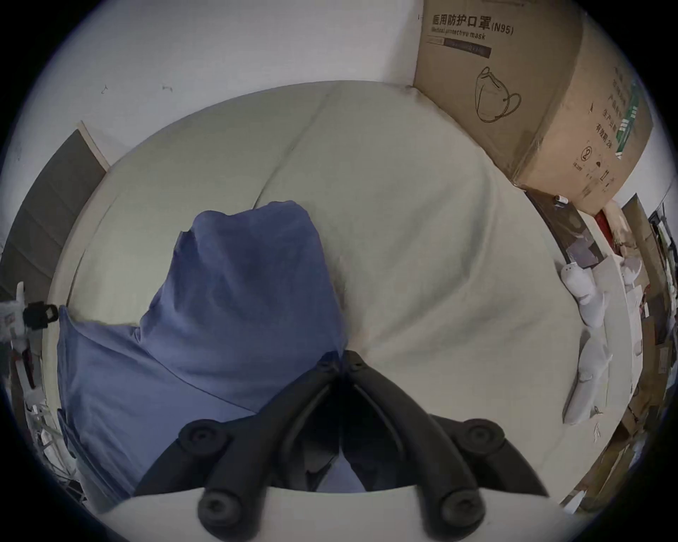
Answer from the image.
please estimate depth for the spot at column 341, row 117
30.2 centimeters
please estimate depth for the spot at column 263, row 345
13.1 centimeters
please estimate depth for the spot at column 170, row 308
12.9 centimeters
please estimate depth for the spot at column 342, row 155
23.9 centimeters
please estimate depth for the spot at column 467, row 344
13.6 centimeters
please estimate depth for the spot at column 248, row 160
24.6 centimeters
